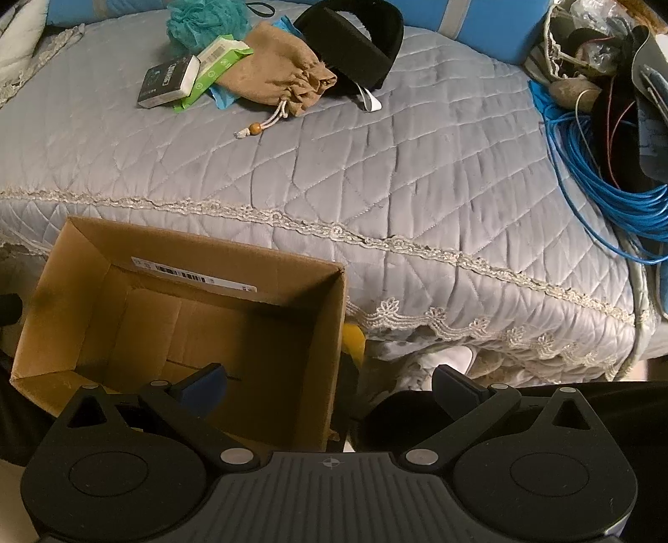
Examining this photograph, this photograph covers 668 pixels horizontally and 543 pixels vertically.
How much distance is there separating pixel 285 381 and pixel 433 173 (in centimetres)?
27.4

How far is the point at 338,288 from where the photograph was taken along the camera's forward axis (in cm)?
21.8

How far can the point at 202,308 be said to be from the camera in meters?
0.353

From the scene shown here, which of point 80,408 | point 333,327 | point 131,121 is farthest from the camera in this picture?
point 131,121

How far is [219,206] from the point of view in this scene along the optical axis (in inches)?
10.62

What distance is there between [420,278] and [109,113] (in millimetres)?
421

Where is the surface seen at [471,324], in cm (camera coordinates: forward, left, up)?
(31.0, -14.7, -5.5)

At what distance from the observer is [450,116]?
0.354m

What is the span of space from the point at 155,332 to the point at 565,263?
0.496 meters

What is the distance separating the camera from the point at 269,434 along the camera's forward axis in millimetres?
309

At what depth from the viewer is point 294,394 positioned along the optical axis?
32.6 cm

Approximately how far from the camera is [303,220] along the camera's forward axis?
0.278m

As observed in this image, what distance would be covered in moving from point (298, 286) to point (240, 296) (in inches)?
2.57

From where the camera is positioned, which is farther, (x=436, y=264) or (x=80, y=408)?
(x=436, y=264)

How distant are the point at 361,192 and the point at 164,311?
0.267m

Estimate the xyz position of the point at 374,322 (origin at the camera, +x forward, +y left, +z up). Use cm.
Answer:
(30.4, -3.9, -4.9)

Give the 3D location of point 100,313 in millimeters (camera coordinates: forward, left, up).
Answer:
(277, 259, -42)

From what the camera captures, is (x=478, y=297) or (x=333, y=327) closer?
(x=333, y=327)

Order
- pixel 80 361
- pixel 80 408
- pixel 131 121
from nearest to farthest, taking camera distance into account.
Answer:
pixel 80 408, pixel 80 361, pixel 131 121

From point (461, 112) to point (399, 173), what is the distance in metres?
0.178

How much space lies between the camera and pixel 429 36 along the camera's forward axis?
0.461 meters

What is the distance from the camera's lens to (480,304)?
0.294 m
